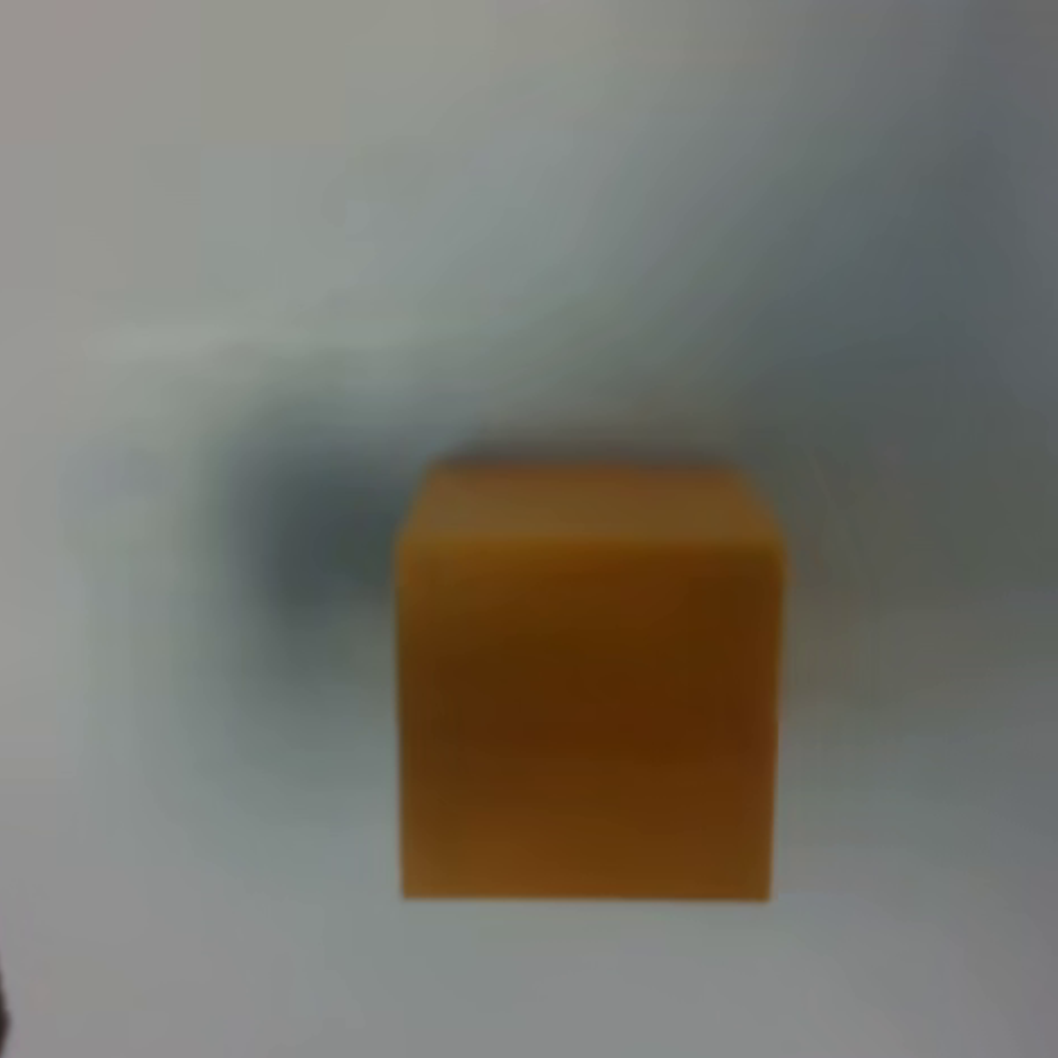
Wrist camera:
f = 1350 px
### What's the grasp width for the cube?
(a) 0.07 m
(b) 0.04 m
b

